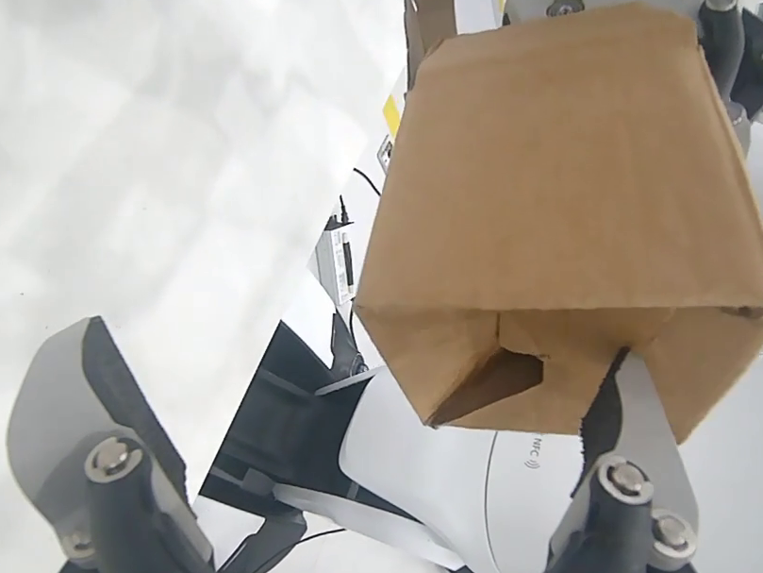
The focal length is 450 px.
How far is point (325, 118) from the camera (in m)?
0.459
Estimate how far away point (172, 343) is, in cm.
32.9
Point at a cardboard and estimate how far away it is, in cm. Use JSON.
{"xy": [570, 206], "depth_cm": 9.4}
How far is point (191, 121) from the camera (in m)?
0.318
